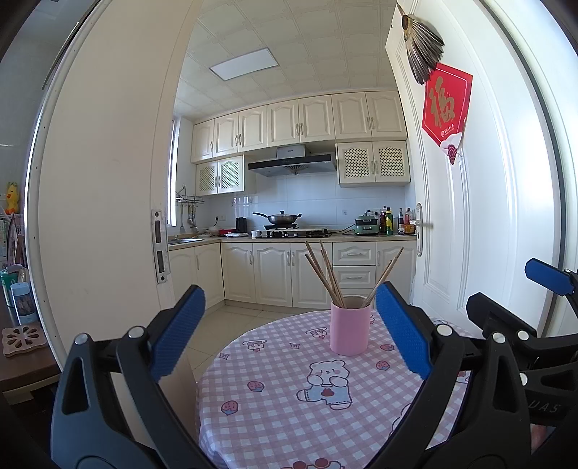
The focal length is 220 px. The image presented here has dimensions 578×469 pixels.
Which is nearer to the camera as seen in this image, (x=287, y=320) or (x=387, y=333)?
(x=387, y=333)

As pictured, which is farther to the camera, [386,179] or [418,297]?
[386,179]

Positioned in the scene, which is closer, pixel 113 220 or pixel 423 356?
pixel 423 356

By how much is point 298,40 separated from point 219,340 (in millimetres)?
2448

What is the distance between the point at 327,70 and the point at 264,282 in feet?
7.14

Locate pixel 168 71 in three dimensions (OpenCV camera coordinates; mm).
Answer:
(-264, -325, 344)

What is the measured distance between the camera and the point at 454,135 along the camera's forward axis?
21.26 inches

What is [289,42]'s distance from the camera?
4.254 feet

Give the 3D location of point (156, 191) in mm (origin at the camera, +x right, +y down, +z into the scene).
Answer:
(-253, -58, 363)

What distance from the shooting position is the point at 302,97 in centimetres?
218.3

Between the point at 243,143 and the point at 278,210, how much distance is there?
907 millimetres

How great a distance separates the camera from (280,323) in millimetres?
544

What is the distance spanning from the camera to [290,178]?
2.66m

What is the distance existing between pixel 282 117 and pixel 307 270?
64.22 inches

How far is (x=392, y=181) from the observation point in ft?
6.75

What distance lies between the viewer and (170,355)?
69 mm

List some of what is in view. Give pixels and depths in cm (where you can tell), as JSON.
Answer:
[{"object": "white door", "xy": [470, 224], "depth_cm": 52.4}, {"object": "pink cup", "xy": [349, 330], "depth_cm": 37.3}, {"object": "pink checked cloth", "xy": [282, 408], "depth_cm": 23.9}, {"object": "brown side table", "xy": [22, 357]}]

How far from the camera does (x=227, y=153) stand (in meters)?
2.48
